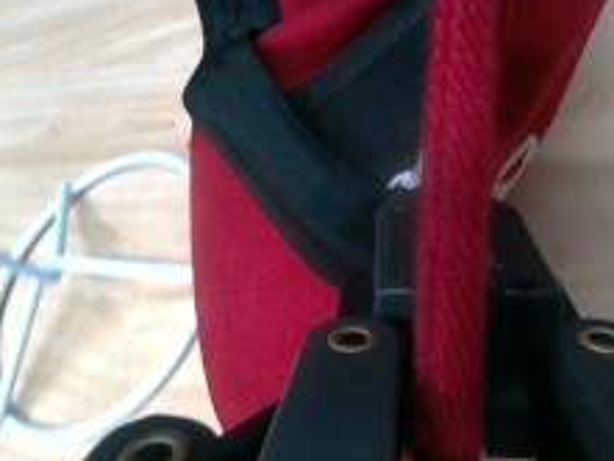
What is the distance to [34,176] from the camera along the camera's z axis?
361 millimetres

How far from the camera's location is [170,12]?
1.208ft

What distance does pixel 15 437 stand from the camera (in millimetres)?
276

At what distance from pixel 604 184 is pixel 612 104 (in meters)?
0.032

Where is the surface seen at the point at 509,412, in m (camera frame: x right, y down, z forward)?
(0.027, 0.024, 0.079)

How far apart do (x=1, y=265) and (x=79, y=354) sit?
0.091 meters

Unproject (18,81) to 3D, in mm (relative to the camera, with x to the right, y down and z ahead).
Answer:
(-189, -99, 423)

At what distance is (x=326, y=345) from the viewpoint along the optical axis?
7.5 cm

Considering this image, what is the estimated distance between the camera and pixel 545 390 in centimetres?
7.2

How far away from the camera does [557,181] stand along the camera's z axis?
0.648ft

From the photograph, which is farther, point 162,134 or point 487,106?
point 162,134

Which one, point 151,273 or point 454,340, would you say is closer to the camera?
point 454,340

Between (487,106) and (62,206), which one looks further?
(62,206)

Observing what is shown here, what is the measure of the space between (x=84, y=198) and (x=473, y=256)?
289 mm

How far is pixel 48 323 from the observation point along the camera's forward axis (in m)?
0.298

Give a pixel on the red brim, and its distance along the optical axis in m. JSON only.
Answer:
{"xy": [268, 262], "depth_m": 0.172}

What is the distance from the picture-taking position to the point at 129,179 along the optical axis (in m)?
0.314

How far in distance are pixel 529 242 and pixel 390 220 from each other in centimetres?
2.5
